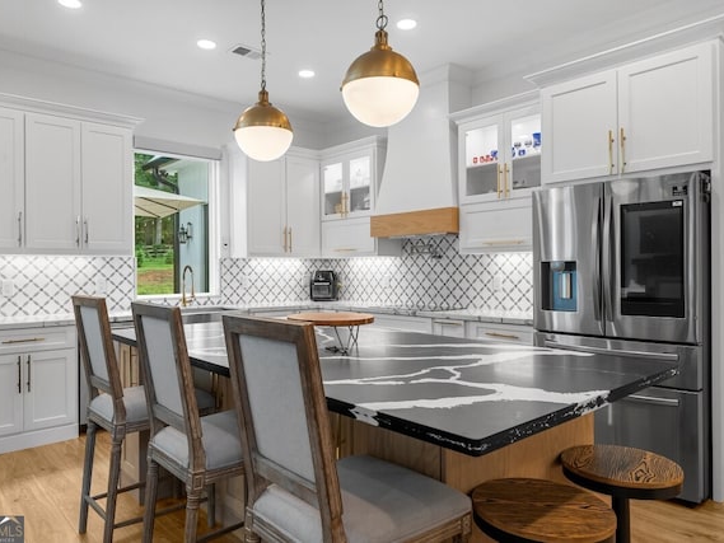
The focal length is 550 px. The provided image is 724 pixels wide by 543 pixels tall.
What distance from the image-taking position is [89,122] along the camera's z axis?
4.16 meters

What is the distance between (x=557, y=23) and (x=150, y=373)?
3.41 m

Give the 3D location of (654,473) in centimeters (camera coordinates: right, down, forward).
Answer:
(84, 58, 159)

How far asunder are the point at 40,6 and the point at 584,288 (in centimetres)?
371

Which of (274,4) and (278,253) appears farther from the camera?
(278,253)

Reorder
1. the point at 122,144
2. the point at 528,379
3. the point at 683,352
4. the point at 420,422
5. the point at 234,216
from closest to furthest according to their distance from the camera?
the point at 420,422, the point at 528,379, the point at 683,352, the point at 122,144, the point at 234,216

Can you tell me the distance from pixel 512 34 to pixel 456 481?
3.36 metres

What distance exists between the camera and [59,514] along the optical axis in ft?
8.86

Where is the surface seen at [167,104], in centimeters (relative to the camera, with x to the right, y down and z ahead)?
(-177, -151, 493)

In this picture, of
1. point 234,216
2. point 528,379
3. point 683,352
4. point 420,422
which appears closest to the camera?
point 420,422

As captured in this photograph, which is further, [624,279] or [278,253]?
[278,253]

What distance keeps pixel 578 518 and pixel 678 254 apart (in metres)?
1.99

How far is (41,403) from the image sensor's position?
3.77 metres

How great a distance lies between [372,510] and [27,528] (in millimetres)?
2106

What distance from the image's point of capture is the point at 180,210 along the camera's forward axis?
5.23 metres

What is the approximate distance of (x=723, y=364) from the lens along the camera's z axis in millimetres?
2837

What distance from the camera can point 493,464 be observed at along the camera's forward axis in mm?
1670

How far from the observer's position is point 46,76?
4.22 m

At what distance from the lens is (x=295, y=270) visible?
19.4ft

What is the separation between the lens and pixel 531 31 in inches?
152

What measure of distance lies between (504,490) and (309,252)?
4.29 m

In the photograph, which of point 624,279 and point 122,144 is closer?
point 624,279

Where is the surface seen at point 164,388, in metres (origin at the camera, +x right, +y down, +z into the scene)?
(-0.72, 0.43, 1.98)
